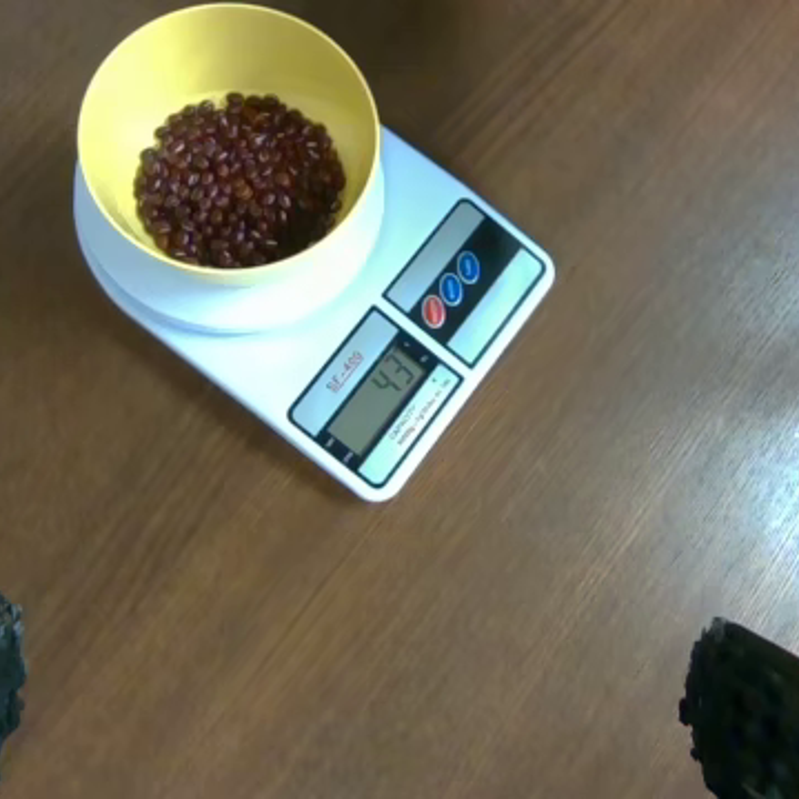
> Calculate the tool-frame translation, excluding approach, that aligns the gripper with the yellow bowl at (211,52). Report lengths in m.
0.068 m to the left / 0.071 m up.
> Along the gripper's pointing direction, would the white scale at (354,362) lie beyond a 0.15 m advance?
Yes.
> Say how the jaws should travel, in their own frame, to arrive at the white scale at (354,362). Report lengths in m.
0.006 m to the left / 0.060 m down / 0.239 m forward.
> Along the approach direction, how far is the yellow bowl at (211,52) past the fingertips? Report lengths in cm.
28.0 cm.
